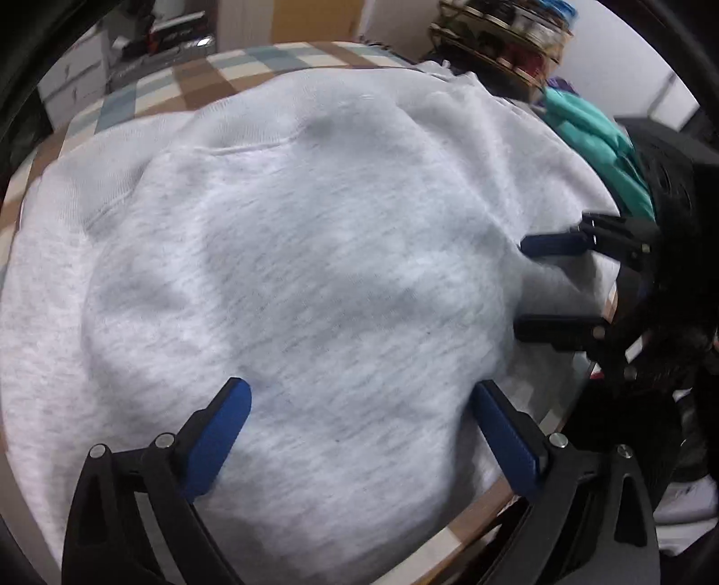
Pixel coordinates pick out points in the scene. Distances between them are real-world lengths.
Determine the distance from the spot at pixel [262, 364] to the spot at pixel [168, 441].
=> About 5.0 centimetres.
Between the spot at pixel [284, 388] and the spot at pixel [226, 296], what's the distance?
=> About 4.6 centimetres.
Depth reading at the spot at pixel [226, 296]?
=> About 11.1 centimetres.
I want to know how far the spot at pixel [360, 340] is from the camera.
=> About 11.0 centimetres.
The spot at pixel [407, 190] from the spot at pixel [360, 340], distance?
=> About 7.8 centimetres.
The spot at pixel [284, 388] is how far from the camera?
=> About 10.3 centimetres.
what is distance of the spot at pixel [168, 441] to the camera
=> About 6.4 centimetres.
